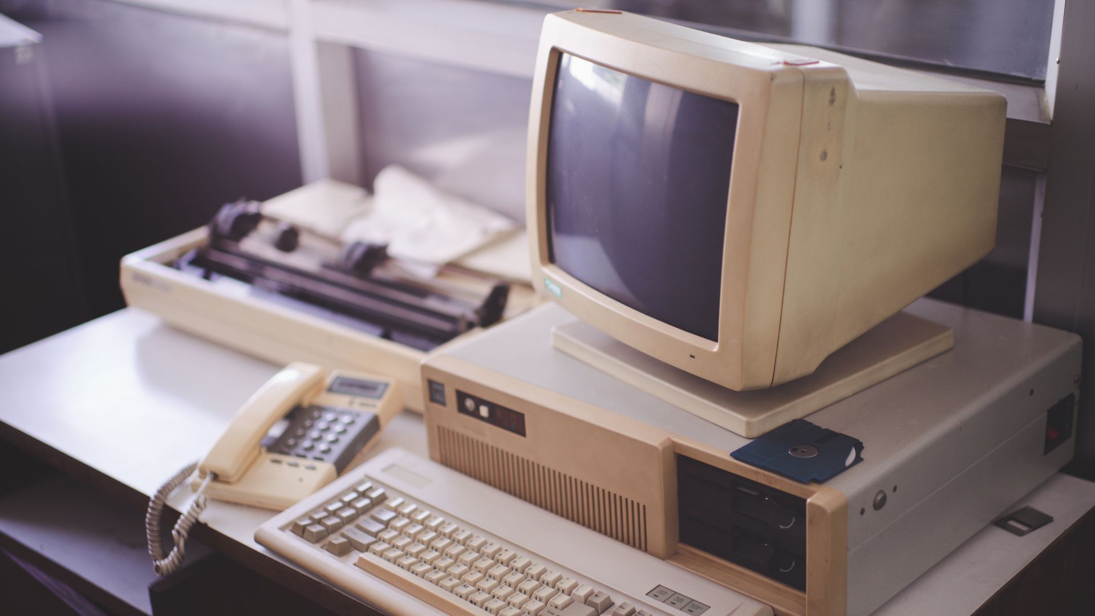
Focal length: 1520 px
The physical width of the monitor bezel comes out to 0.30m.
From where the picture was taken, the coiled telephone cord is about 1.40m away.
The camera sees the monitor stand at a depth of 1.28m.
The coiled telephone cord located at column 179, row 526 and the monitor screen located at column 640, row 192 sit about 0.53m from each other.
To fit around the beige crt monitor located at column 747, row 192, the fingers should spread 0.28m.
Lengthwise, the monitor stand comes in at around 0.35m.
